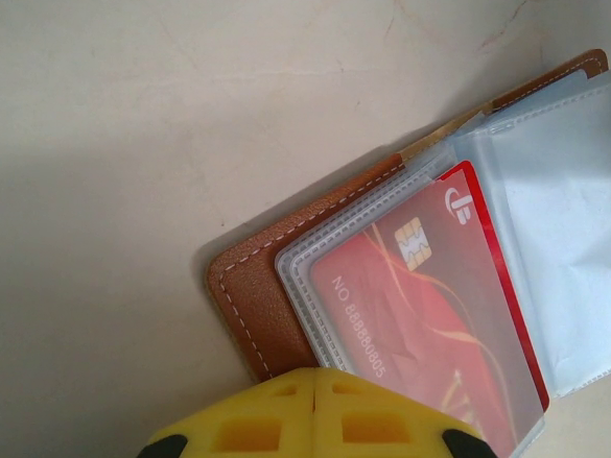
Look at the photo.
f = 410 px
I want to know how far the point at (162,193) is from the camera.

approximately 7.4 cm

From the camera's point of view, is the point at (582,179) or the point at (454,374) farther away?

the point at (582,179)

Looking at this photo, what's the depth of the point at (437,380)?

approximately 10.0 cm

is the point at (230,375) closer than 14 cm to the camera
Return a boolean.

true

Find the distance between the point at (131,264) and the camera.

approximately 7.1 cm

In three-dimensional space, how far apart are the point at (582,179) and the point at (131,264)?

approximately 12.8 cm

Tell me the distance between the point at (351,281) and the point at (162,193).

approximately 4.2 cm

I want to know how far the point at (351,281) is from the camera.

approximately 8.8 cm

